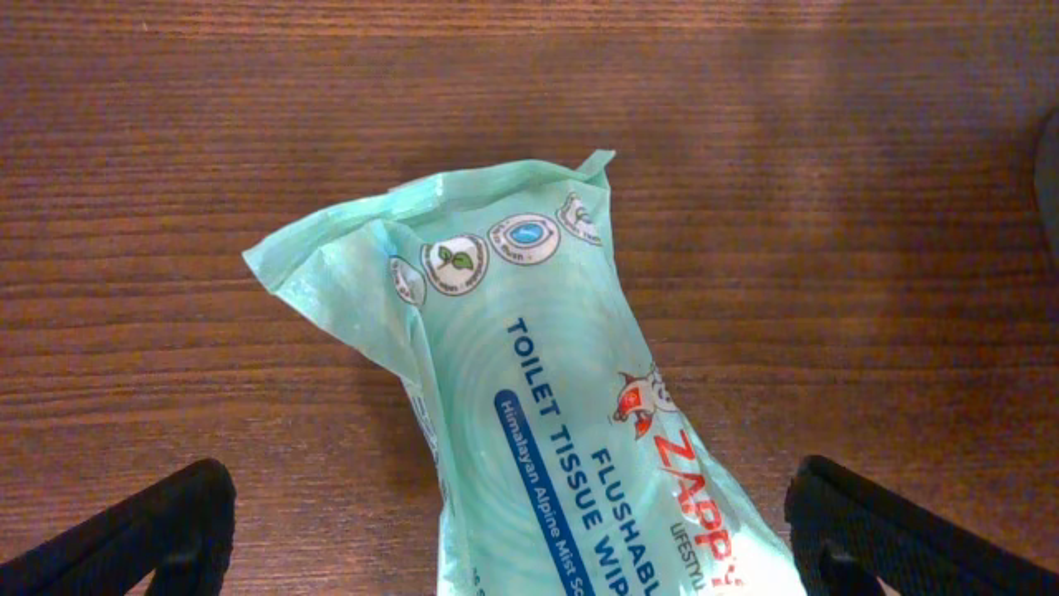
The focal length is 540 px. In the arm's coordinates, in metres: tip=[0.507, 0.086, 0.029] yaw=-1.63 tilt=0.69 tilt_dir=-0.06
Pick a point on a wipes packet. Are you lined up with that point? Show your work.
Wipes packet: pixel (450, 272)
Spot straight below the gripper: (525, 485)
Offset right in the picture ≈ -0.015 m
Offset up in the picture ≈ 0.041 m
Picture right, in the arm's axes = (cos(yaw), sin(yaw)) = (cos(-1.63), sin(-1.63)) = (-0.059, -0.998)
Picture up, in the arm's axes = (-sin(yaw), cos(yaw)) = (0.998, -0.059)
Move = offset right * picture right + offset up * picture up = -0.015 * (-0.059, -0.998) + 0.041 * (0.998, -0.059) = (0.042, 0.013) m
Goal = tip + move = (0.507, 0.086) + (0.042, 0.013) = (0.549, 0.099) m
Distance to move = sqrt(0.042^2 + 0.013^2) = 0.044 m
Lined up (within 0.02 m)? 0.044 >= 0.02, so no
